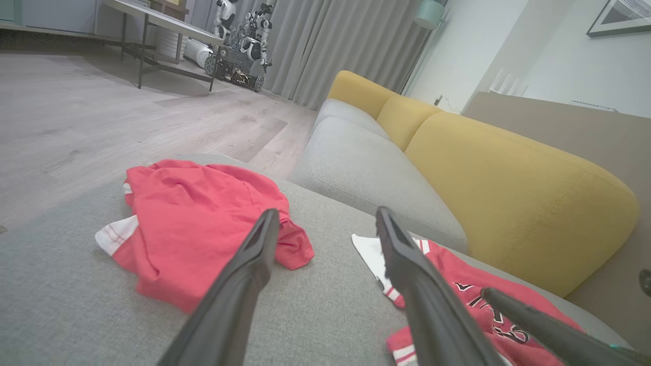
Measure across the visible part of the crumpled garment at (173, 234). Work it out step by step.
Actual size: about 18.9 cm
Opposite edges: (114, 259), (280, 191)
Size in the image = sqrt((280 - 114)^2 + (259 - 191)^2) = 179 px
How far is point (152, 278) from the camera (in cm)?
18.8
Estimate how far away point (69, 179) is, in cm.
74.3
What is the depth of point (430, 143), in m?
1.370
